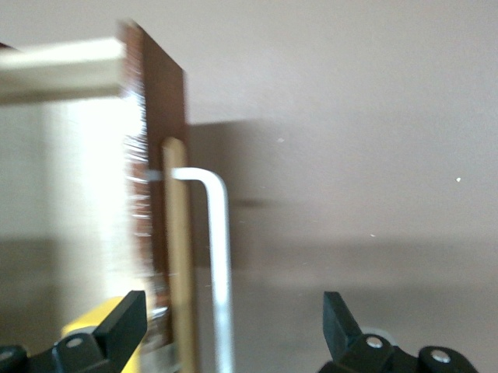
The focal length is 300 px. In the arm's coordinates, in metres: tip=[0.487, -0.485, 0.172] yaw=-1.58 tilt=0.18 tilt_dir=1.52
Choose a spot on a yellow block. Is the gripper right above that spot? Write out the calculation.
Yellow block: at (94, 316)
Going straight down, the gripper lands at: (270, 231)
Error right in the picture ≈ -0.091 m
Error up in the picture ≈ -0.018 m
Picture right, in the arm's axes = (cos(yaw), sin(yaw)) = (cos(-1.58), sin(-1.58)) = (-0.009, -1.000)
Picture up, in the arm's axes = (-sin(yaw), cos(yaw)) = (1.000, -0.009)
Move = error right × picture right + error up × picture up = -0.091 × (-0.009, -1.000) + (-0.018) × (1.000, -0.009) = (-0.017, 0.091) m
Target = tip + move = (0.487, -0.485) + (-0.017, 0.091) = (0.470, -0.394) m
Distance to move = √((-0.017)² + 0.091²) = 0.093 m
Lined up (within 0.02 m)? 0.093 ≥ 0.02, so no
